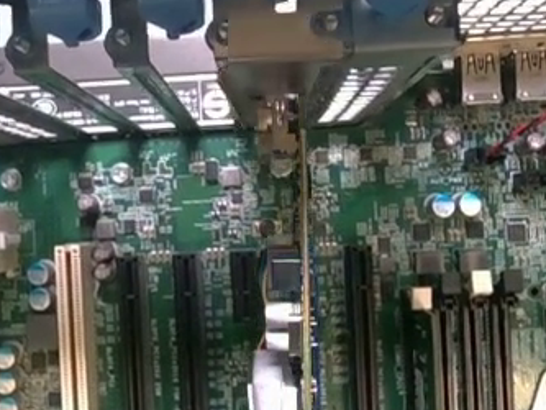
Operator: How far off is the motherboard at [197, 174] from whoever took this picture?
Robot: About 235 millimetres.
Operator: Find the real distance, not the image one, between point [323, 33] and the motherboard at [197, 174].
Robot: About 117 millimetres.
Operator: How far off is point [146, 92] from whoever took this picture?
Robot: About 162 millimetres.
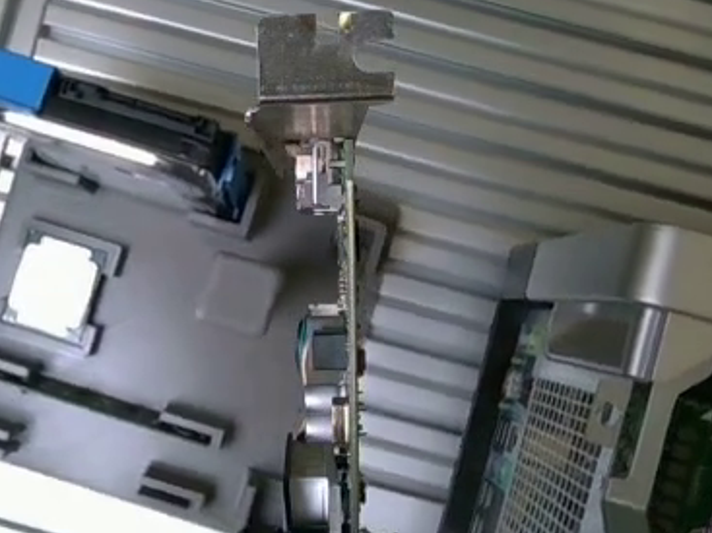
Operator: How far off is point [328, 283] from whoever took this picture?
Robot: About 435 millimetres.
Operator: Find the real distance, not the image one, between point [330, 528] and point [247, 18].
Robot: About 369 millimetres.
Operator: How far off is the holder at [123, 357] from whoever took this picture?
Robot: About 422 millimetres.
